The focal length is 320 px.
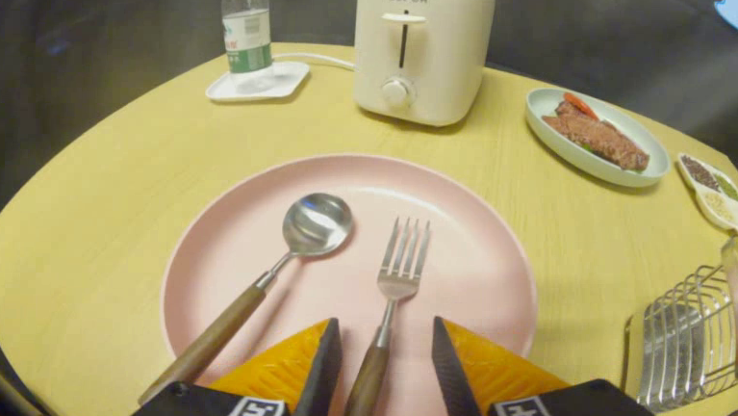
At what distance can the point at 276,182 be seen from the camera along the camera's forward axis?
0.22m

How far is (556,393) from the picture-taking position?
64 millimetres

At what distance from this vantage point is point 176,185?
0.26 metres

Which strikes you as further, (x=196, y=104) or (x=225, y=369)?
(x=196, y=104)

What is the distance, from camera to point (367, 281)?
185 millimetres

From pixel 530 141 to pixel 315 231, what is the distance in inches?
10.23

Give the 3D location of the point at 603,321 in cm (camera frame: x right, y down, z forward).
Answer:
(15.8, 9.2, 15.8)

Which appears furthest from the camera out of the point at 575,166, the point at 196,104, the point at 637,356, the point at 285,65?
the point at 285,65

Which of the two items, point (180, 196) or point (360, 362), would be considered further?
point (180, 196)

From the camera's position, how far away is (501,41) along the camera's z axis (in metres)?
0.51

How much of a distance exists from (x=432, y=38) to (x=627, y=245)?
10.64 inches

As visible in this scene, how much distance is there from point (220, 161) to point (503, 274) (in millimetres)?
268

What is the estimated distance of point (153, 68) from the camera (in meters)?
0.60

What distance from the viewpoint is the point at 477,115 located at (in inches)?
13.59

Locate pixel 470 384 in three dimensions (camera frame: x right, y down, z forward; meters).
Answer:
(0.032, 0.068, 0.085)

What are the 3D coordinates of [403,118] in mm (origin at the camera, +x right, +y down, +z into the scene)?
(34, -105, 311)

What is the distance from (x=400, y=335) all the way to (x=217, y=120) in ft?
1.10

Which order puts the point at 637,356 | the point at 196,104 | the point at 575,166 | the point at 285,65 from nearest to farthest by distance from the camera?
the point at 637,356 → the point at 575,166 → the point at 196,104 → the point at 285,65

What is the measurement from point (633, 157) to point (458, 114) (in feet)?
0.61

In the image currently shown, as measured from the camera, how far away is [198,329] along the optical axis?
14.6 centimetres

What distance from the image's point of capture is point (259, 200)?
0.21 meters

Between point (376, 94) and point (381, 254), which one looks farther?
point (376, 94)

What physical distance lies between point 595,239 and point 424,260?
0.15 meters
